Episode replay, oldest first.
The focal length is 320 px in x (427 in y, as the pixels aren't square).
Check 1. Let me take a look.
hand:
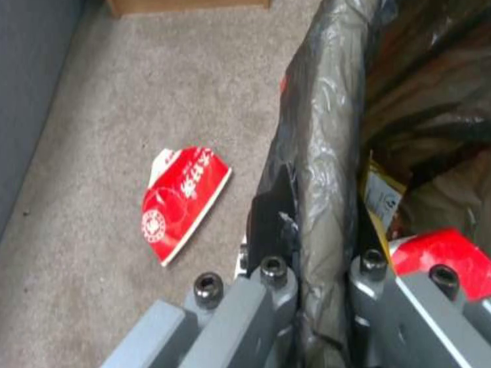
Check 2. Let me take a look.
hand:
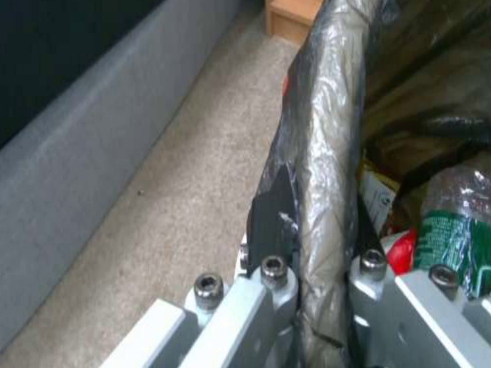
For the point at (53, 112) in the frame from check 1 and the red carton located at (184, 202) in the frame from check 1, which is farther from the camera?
The point at (53, 112) in the frame from check 1.
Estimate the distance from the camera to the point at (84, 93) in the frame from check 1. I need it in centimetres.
74.0 cm.
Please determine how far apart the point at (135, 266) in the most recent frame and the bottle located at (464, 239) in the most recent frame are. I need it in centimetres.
48.5 cm.
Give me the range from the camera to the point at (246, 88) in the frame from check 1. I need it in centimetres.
67.3 cm.
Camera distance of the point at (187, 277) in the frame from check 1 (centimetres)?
51.8 cm.
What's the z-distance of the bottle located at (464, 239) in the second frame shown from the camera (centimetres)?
21.9 cm.
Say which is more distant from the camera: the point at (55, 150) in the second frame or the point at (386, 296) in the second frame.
The point at (55, 150) in the second frame.
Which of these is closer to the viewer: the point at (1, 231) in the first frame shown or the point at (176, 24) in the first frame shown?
The point at (1, 231) in the first frame shown.
